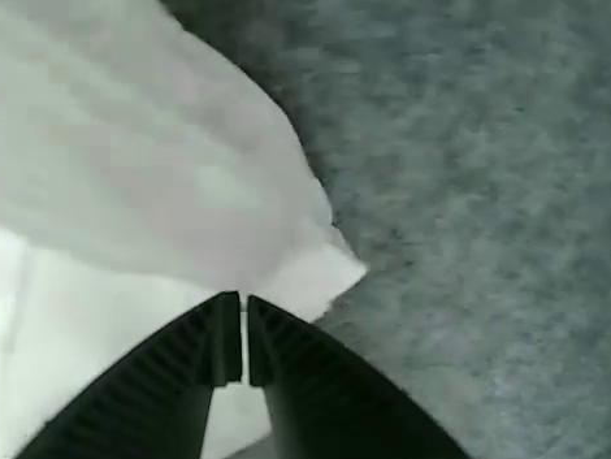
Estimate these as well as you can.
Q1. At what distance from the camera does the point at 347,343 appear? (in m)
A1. approximately 0.186 m

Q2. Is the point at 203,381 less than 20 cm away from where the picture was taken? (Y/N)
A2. Y

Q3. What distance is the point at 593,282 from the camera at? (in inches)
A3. approximately 7.1 in

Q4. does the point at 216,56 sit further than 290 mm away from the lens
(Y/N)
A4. N

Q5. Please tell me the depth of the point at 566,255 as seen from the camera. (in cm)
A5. approximately 17.6 cm

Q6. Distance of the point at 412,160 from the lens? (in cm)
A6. approximately 15.7 cm

